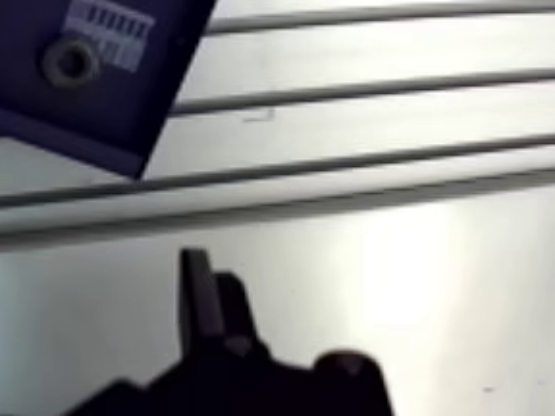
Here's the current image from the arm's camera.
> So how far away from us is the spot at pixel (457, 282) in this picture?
0.549 m.
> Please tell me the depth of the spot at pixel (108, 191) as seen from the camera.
0.477 m.
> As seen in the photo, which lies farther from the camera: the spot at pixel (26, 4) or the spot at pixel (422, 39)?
The spot at pixel (422, 39).
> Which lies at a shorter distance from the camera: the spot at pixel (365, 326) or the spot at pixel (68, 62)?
The spot at pixel (68, 62).
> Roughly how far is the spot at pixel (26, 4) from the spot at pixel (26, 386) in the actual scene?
0.284 m.
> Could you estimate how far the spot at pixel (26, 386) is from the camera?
0.520 m.
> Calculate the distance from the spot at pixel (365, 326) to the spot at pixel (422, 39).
0.214 m.
